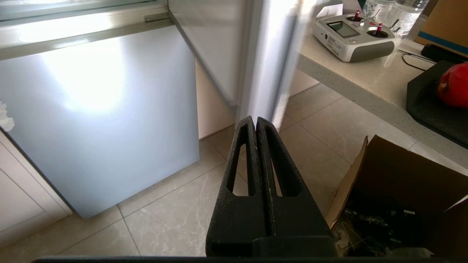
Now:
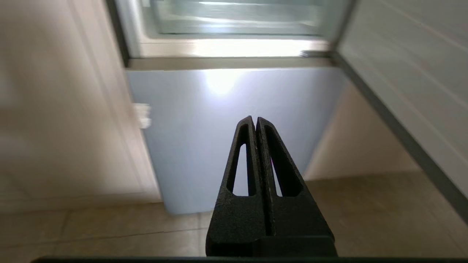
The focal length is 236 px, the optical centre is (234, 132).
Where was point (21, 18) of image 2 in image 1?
out of view
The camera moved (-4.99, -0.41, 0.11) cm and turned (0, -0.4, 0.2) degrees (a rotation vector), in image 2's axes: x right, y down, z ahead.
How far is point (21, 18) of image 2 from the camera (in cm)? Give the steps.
Same point in image 1: out of view, so can't triangulate
Depth by eye ≈ 52.8 cm
